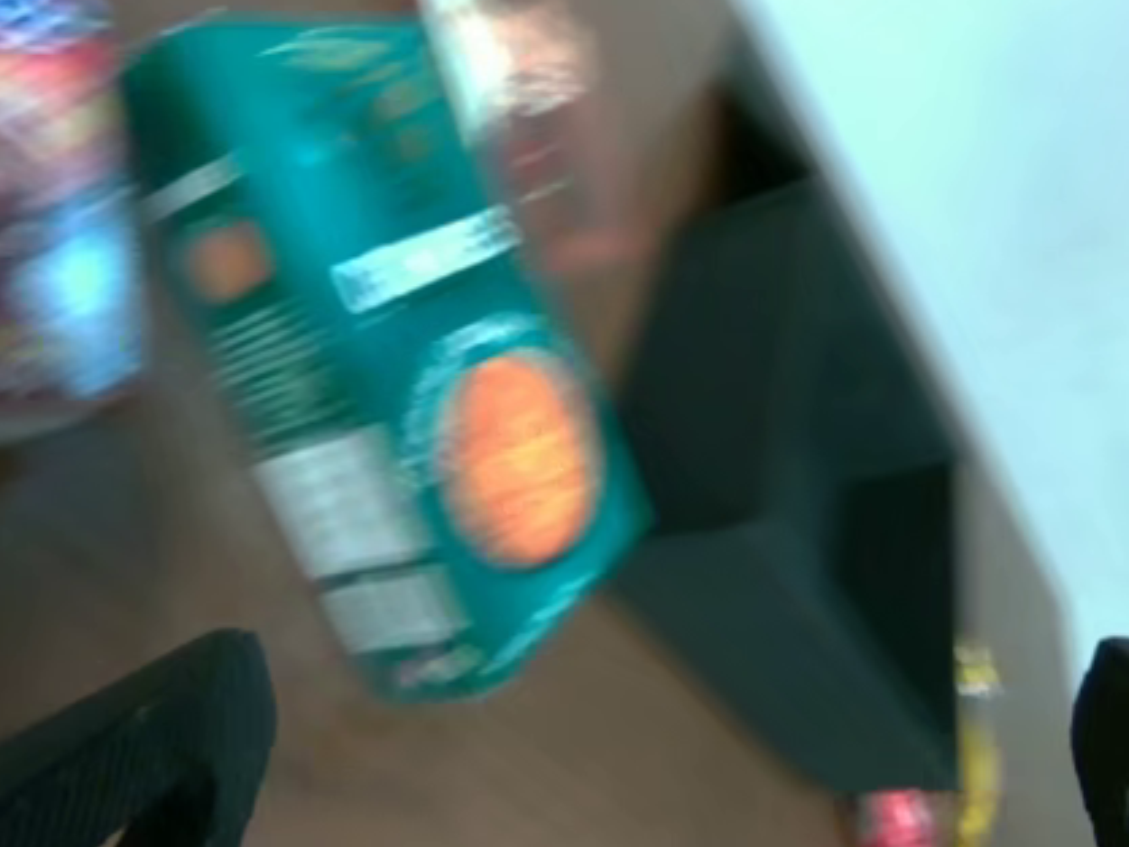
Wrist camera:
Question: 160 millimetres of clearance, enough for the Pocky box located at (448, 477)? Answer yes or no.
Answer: Yes.

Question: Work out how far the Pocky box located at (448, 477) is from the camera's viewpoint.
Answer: Somewhere near 0.213 metres.

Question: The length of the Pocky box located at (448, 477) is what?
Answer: Estimated 0.162 metres.

